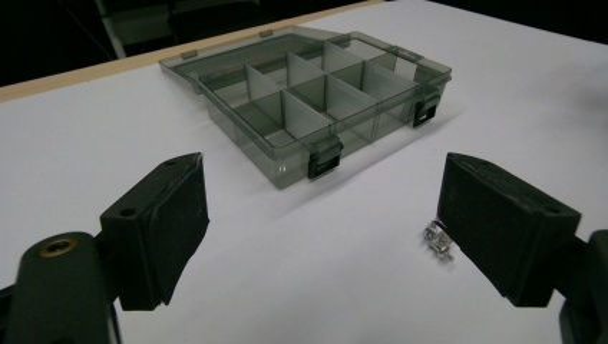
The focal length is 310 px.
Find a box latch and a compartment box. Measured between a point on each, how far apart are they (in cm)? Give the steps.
Box latch: at (326, 149), depth ≈ 22.2 cm
Compartment box: at (309, 89), depth ≈ 27.6 cm
Difference across the image ≈ 5.9 cm
Depth difference = 27.6 − 22.2 = 5.4 cm
Distance = √(difference across the image² + depth difference²) = √(5.9² + 5.4²) = 8.0 cm
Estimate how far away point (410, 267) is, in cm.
18.5
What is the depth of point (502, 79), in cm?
36.9
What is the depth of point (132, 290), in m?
0.068
